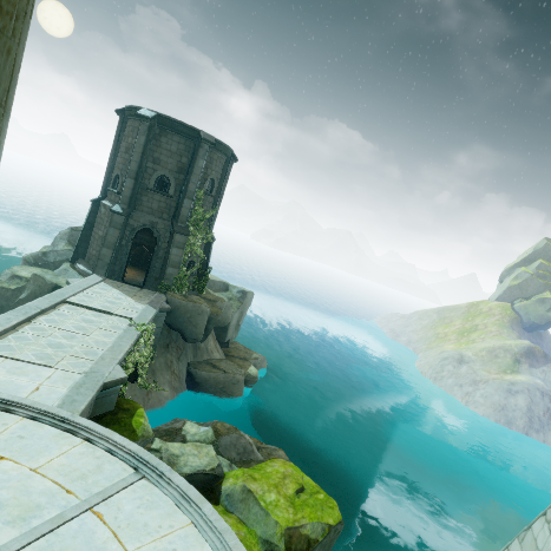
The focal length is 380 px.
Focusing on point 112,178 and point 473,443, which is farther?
point 473,443

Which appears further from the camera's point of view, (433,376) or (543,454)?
(433,376)

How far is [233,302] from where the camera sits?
31.6 m

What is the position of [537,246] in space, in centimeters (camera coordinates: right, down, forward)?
(4722, -529, 6441)

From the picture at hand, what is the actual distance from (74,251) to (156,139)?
8725 millimetres

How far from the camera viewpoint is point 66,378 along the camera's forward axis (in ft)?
36.7

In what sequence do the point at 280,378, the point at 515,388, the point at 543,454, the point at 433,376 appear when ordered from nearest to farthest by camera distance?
the point at 543,454, the point at 515,388, the point at 433,376, the point at 280,378

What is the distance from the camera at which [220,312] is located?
25278mm

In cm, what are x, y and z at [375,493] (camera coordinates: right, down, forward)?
(868, 1891, 3077)

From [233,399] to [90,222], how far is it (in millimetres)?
14200

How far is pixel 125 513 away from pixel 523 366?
49339 mm

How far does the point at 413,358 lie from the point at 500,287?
23.9 m

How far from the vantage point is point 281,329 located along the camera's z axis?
231 feet

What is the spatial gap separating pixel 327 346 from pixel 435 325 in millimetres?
20004

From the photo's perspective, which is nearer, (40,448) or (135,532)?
(135,532)

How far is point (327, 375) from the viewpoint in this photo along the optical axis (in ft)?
162

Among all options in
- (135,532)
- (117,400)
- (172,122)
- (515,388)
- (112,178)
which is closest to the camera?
(135,532)

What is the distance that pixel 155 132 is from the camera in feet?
75.0

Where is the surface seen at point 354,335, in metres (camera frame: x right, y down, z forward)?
(14.94, 11.40, 69.15)

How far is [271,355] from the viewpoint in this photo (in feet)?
191

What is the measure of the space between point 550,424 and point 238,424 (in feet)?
106

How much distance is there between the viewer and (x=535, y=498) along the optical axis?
2837 cm

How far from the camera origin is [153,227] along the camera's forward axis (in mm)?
23252
